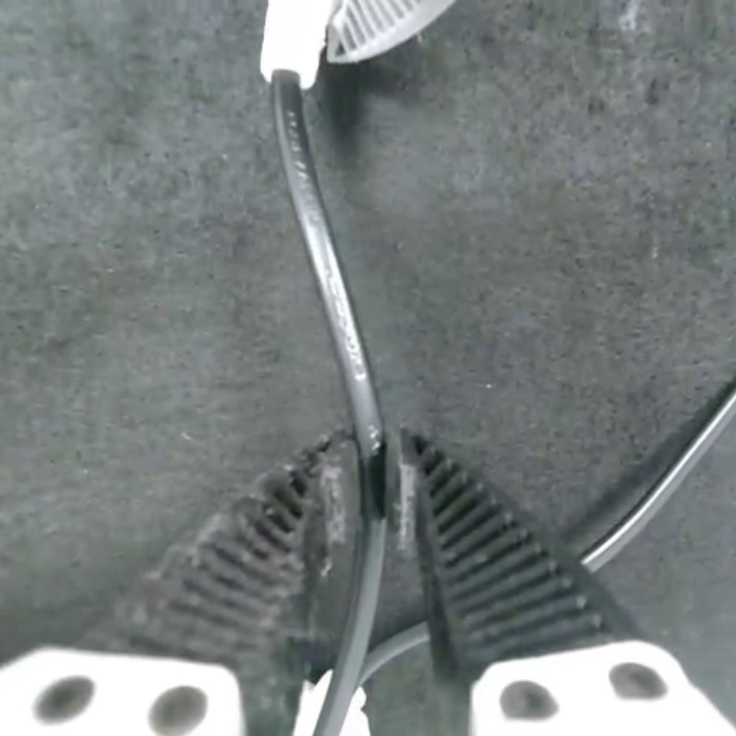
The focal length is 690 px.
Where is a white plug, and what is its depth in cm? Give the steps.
Position in the image: (293, 45)
Edge pixels: (263, 32), (323, 45)
Apparent size = √((323 − 263)² + (45 − 32)²) = 61 px
True size ≈ 1.2 cm
Distance = focal length × true size ÷ apparent size = 690 × 1.2 ÷ 61 = 13.6 cm
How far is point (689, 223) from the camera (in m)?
0.17
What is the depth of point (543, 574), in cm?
9.1
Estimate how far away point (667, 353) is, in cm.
17.7
